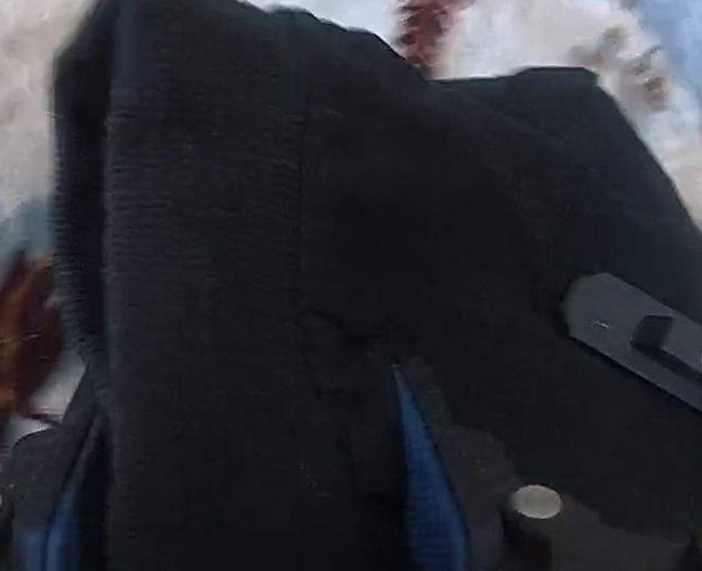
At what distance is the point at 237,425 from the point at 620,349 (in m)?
0.10

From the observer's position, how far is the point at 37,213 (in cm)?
16.8

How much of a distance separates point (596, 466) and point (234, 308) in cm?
9.2

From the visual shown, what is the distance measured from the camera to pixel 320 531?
107 mm

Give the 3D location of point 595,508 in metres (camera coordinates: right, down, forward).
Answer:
(0.057, 0.052, 0.140)

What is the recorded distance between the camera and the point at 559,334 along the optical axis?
5.92 inches

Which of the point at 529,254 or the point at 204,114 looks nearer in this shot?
the point at 204,114

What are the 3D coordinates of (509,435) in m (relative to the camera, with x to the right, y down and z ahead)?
(0.033, 0.031, 0.134)

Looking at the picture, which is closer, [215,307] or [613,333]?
[215,307]

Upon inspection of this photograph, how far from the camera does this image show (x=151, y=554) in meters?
0.09

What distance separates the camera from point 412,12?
1.069 feet

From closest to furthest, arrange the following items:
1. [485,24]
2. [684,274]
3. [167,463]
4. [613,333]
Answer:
[167,463], [613,333], [684,274], [485,24]

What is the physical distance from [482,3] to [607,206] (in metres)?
0.26

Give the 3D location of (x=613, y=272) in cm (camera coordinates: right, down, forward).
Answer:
(6.8, -0.2, 16.4)

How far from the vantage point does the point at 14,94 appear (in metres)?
0.17

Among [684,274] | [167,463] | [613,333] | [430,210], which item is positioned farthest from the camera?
[684,274]

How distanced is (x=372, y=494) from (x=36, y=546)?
0.06m

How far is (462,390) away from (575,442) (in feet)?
0.11

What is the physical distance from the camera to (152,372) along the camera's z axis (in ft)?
0.33

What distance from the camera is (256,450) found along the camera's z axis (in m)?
0.10

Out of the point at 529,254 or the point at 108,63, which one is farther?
the point at 529,254

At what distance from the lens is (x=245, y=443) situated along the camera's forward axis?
0.342ft

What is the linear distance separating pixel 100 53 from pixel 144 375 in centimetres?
6.1
